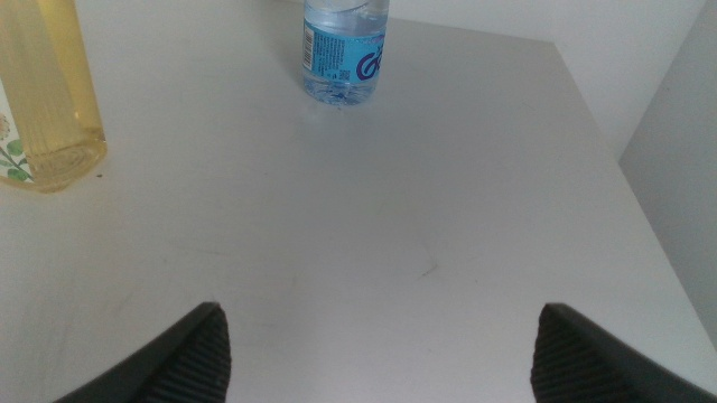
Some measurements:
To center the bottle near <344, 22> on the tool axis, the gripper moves 1.7 centimetres to the left and 6.8 centimetres up.
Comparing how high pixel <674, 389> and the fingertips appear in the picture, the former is lower.
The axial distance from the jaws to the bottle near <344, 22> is 29.7 centimetres.
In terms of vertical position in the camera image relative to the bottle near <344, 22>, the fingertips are further down.
